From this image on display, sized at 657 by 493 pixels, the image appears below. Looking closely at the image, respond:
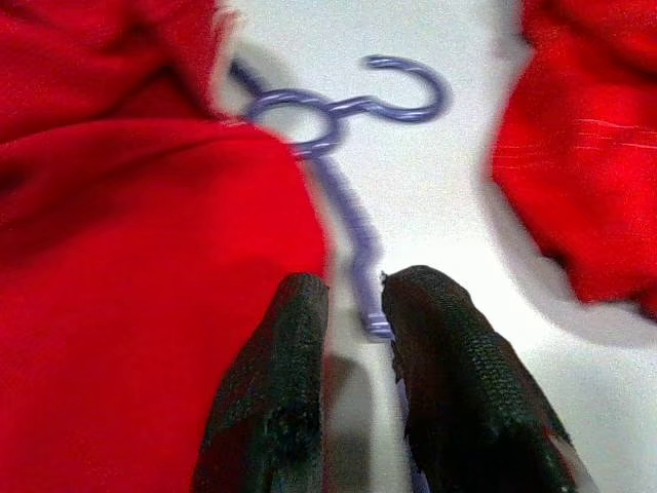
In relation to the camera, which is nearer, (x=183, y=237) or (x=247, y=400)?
(x=247, y=400)

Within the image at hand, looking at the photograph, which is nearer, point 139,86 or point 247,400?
point 247,400

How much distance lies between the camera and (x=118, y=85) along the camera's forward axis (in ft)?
0.410

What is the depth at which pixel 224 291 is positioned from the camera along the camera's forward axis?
4.78 inches

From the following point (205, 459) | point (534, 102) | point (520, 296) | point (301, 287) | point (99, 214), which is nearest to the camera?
point (205, 459)

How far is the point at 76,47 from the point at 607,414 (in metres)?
0.196

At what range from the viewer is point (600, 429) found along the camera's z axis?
0.126 m

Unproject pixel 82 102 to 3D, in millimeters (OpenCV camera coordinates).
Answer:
(-71, -40, 118)

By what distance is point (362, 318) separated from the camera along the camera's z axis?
5.38 inches

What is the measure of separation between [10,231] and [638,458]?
0.192 m

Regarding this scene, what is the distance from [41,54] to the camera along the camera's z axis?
0.369 ft

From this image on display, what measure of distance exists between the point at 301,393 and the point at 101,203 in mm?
93

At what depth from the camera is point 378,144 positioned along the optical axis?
0.194 m

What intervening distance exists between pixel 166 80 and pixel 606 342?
0.584 ft

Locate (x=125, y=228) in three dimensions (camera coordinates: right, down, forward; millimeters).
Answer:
(-61, -3, 124)

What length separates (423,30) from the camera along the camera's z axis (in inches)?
10.60

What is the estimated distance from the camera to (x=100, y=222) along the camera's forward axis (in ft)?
0.398

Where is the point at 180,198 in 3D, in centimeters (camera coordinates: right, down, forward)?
(-4.8, -1.3, 13.1)

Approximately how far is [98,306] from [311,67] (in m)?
0.169

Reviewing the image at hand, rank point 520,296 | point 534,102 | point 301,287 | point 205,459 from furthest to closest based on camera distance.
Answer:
point 534,102, point 520,296, point 301,287, point 205,459

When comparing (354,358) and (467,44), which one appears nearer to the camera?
(354,358)

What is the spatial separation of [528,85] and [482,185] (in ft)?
0.216

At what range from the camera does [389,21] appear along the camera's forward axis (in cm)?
27.1
